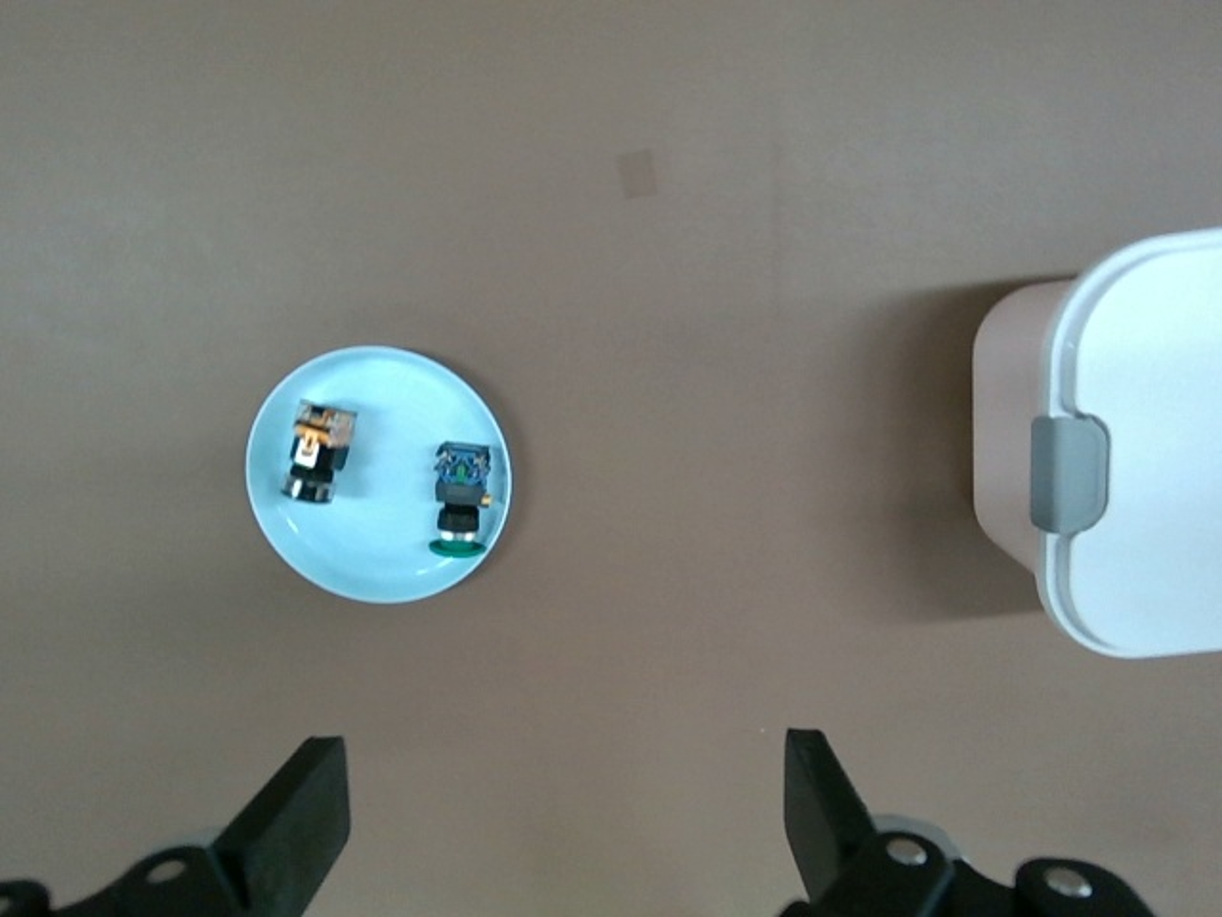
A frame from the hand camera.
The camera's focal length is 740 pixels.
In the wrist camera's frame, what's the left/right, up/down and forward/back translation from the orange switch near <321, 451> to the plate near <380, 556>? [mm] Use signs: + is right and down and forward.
[24, 76, 50]
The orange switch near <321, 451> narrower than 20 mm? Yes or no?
No.
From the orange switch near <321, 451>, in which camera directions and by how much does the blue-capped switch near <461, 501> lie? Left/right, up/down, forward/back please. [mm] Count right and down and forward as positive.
[89, 34, 18]
